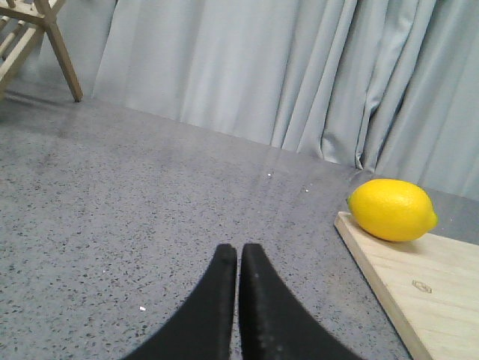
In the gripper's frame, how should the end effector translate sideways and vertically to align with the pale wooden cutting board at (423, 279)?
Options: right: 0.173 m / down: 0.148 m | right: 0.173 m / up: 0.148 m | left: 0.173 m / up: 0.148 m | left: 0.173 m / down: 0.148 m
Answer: right: 0.173 m / down: 0.148 m
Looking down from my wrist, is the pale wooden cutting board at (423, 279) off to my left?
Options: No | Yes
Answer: No
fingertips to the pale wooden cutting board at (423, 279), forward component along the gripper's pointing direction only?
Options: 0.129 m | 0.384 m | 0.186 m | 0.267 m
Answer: 0.186 m
